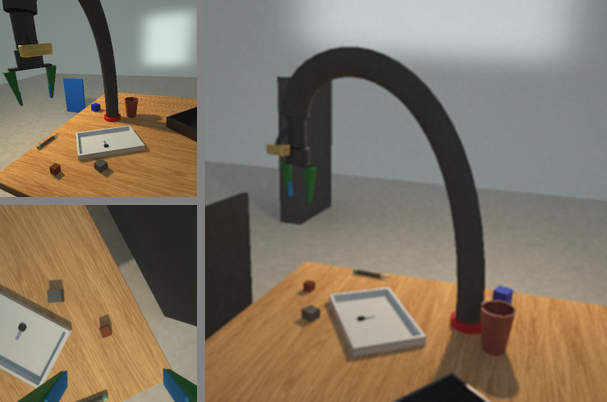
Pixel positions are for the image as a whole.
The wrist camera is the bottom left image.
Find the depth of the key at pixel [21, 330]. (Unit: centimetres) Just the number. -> 38.6
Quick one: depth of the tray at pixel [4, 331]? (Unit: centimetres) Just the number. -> 39.3
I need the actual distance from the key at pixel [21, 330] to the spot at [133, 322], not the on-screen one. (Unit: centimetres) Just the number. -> 28.3
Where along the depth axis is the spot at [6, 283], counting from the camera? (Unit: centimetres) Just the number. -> 39.4
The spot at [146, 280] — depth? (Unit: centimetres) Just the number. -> 93.8
